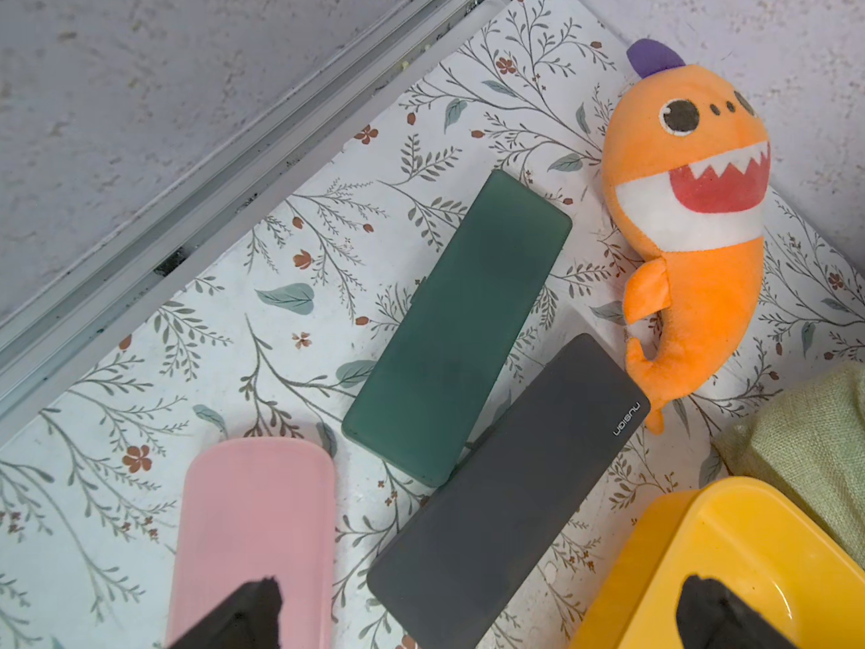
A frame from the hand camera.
After spinning the image a half circle, would the orange plush toy lie right or left of centre?
left
For a person standing where the camera is and facing the same way, which hand, left or right, is nearer to the orange plush toy?
right
